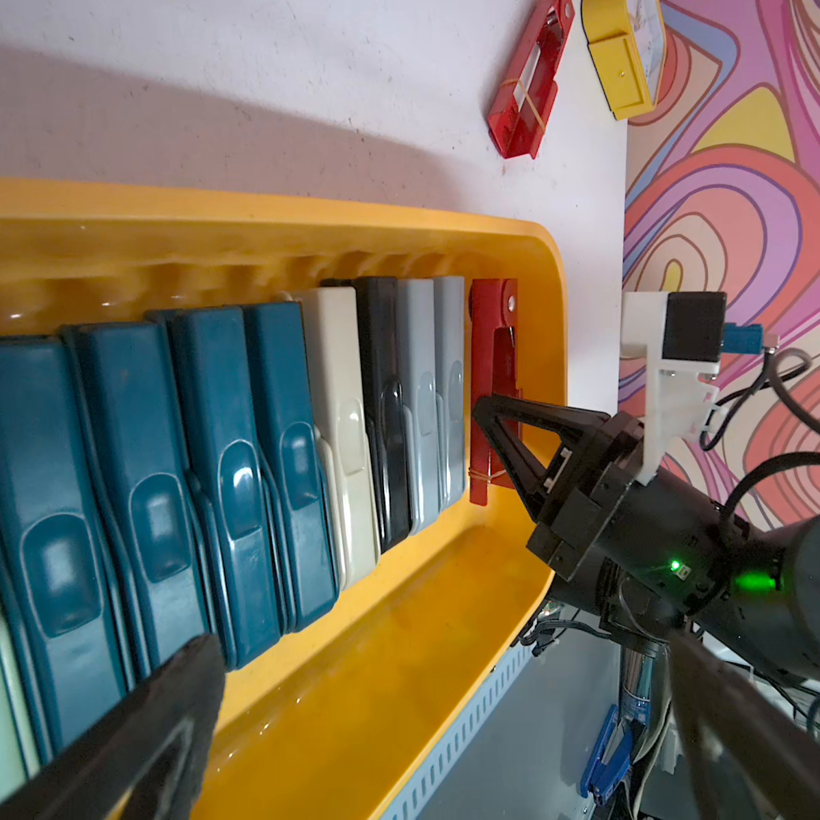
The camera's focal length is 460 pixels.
Prompt: remaining TCP advance to the storage box at (383,214)?
Response: 4.8 inches

Prompt: What left/right and up/down correction puts the storage box at (383,214) dead ahead of the jaws?
Response: Left: 0.8 inches, up: 2.7 inches

